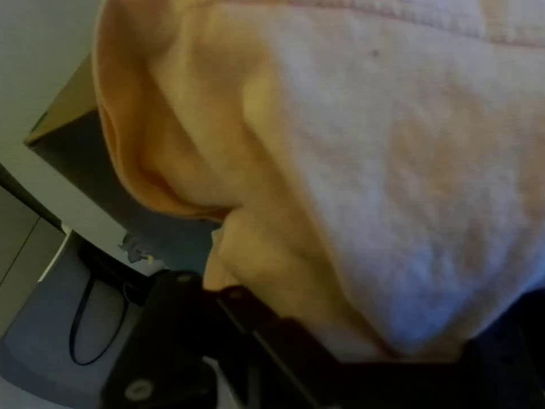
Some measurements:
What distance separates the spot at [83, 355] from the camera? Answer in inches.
It's about 42.4 in away.

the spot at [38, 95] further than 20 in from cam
yes

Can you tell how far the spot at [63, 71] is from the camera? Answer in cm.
The spot at [63, 71] sits about 58.6 cm away.

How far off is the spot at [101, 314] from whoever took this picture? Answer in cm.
That's 111.0 cm.

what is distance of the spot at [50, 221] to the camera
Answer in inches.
Roughly 76.8 in from the viewpoint.

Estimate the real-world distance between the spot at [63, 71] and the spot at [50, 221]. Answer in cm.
That's roughly 157.9 cm.

